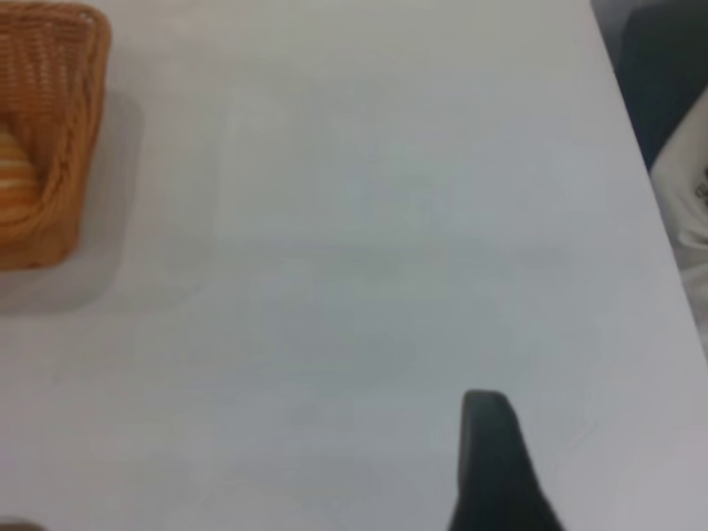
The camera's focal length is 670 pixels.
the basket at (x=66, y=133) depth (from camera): 0.419 meters
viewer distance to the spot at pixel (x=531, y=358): 0.462 meters
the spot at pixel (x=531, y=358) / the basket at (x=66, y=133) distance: 0.335 meters
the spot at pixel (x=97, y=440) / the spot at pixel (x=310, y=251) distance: 0.189 meters
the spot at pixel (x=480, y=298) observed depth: 0.483 meters
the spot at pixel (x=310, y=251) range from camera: 0.493 meters
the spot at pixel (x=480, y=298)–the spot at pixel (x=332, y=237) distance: 0.117 meters
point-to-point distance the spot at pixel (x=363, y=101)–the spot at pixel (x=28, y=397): 0.343 meters
